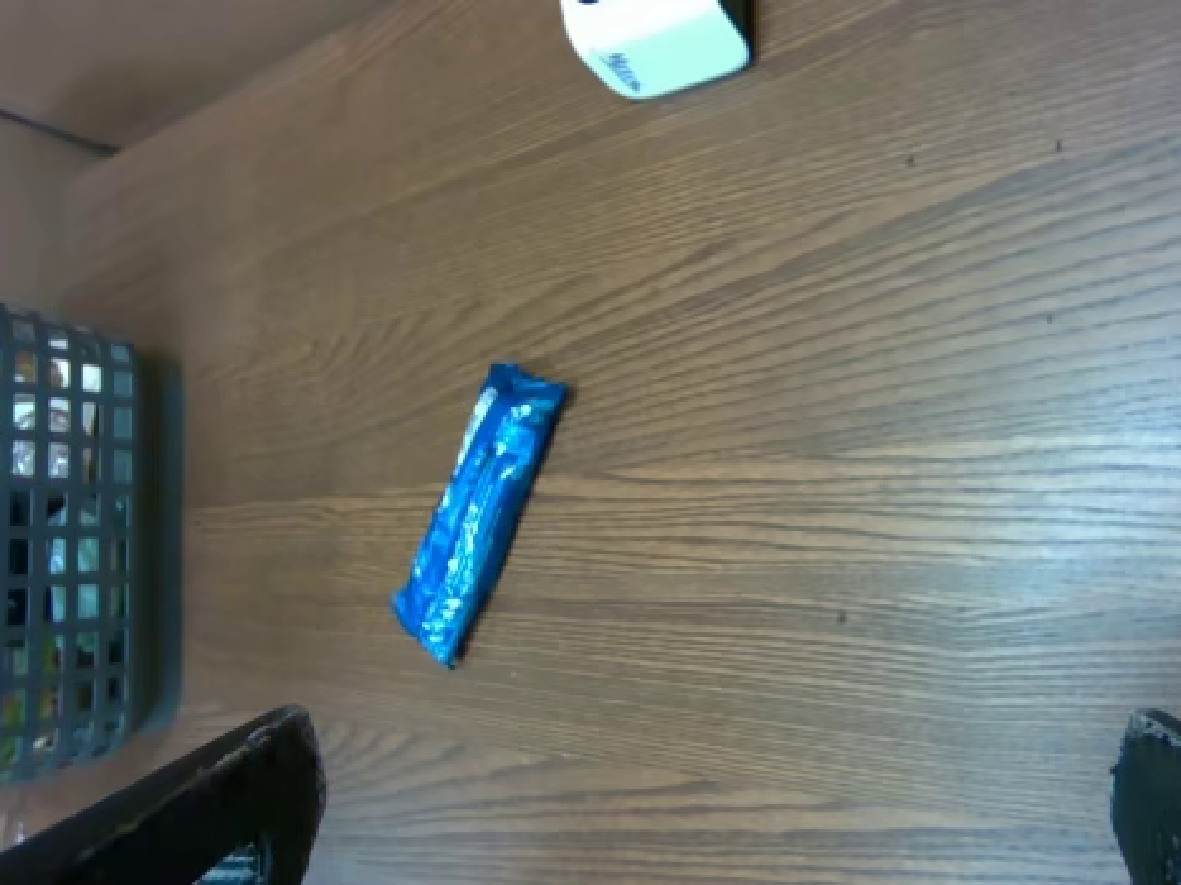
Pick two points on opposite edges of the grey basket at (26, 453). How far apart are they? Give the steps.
Actual size ≈ 34.9 cm
Opposite edges: (30, 314), (30, 777)
Size in the image = 777 − 314 = 463 px
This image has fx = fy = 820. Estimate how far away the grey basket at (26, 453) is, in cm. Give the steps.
Distance = focal length × actual size / size in the image = 820 × 34.9 / 463 = 61.8 cm
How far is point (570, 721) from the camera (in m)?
0.472
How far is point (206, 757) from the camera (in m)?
0.078
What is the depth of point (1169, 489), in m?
0.325
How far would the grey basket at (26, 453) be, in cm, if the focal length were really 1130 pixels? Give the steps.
Distance = focal length × actual size / size in the image = 1130 × 34.9 / 463 = 85.2 cm
